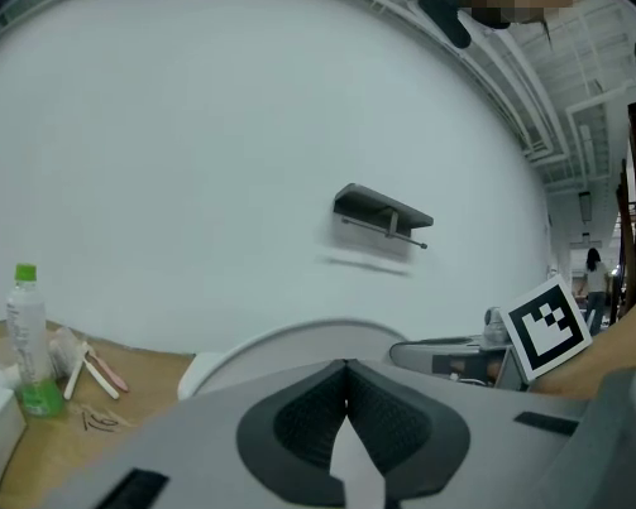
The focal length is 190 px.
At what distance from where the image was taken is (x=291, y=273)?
1.491 ft

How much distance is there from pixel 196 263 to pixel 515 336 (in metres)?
0.516

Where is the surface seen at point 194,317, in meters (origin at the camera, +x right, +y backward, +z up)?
(-0.277, -0.380, -0.135)

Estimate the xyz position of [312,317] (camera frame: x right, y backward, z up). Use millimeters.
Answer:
(-15, -461, -157)

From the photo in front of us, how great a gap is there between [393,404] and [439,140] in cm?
98.6

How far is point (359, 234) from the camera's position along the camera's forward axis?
520 millimetres

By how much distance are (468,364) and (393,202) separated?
0.403 meters

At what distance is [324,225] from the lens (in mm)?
489

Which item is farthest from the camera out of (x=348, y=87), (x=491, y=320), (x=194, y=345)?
(x=348, y=87)

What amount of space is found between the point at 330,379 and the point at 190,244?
43.0cm

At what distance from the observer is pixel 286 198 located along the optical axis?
0.464 m

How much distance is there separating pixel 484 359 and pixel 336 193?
1.503 feet

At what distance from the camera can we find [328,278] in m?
0.481

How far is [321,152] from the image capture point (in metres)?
0.502

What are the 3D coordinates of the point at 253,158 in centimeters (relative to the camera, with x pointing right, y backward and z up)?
(-16.3, -44.7, 23.8)

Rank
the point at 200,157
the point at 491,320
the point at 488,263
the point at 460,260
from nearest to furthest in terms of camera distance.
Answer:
1. the point at 491,320
2. the point at 200,157
3. the point at 460,260
4. the point at 488,263

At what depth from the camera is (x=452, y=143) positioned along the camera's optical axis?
71.8 centimetres

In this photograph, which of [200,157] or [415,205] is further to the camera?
[415,205]

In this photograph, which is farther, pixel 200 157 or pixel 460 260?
pixel 460 260

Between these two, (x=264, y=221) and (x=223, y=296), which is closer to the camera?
(x=223, y=296)

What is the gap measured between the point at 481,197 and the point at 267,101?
103.4 centimetres

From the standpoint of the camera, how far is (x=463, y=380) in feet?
0.411

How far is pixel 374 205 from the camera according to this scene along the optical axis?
462 millimetres
